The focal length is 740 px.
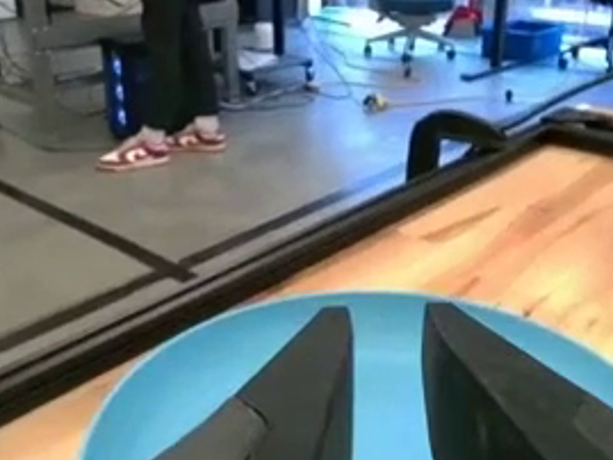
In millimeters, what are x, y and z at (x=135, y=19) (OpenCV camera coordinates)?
(-827, -1024, 3576)

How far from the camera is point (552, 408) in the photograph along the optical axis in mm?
71

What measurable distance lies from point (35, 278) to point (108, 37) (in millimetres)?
1515

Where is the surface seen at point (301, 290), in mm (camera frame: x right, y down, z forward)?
(-3, 40, 497)

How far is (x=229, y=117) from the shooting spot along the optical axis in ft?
13.327

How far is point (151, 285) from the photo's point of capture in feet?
7.666

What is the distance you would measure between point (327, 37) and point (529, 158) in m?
4.895

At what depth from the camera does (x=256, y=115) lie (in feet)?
13.473

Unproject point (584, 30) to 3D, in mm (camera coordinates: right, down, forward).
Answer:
(1679, -1203, 4367)

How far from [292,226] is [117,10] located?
1.743 m

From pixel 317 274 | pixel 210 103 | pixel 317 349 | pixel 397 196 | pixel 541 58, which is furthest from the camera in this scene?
pixel 541 58

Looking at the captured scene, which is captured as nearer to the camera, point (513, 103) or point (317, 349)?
point (317, 349)

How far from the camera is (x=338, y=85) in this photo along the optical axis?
4.582 m

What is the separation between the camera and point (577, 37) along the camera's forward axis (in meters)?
4.389

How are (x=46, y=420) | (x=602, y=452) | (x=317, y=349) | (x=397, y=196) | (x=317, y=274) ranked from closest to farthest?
(x=602, y=452), (x=317, y=349), (x=46, y=420), (x=317, y=274), (x=397, y=196)

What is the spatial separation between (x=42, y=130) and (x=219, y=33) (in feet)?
3.523

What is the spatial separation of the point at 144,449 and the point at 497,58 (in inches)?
175.12

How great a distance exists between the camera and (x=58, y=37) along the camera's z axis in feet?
11.411

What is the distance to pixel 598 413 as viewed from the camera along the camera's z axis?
2.77 inches

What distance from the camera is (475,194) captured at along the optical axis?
2.155 ft

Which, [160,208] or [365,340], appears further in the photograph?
[160,208]

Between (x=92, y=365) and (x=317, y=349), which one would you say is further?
(x=92, y=365)

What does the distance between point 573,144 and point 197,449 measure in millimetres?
780
